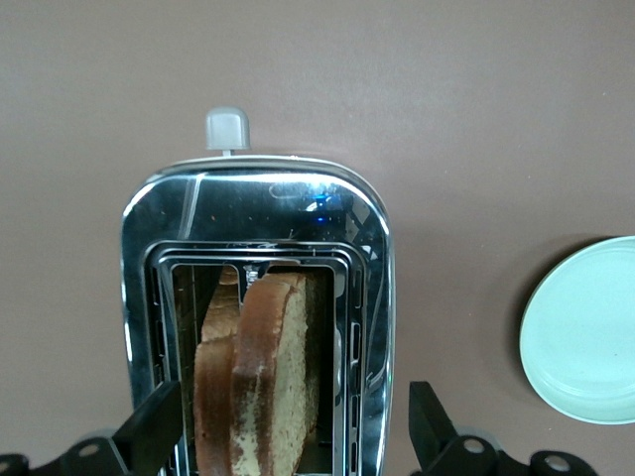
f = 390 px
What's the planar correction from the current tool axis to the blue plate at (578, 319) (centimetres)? right by 27.5 centimetres and down by 3.7 centimetres
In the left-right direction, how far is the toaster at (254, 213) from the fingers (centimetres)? left by 2.4 centimetres
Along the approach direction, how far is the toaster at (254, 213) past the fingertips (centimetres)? 4.0 centimetres
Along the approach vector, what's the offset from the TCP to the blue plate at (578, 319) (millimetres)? 225 millimetres
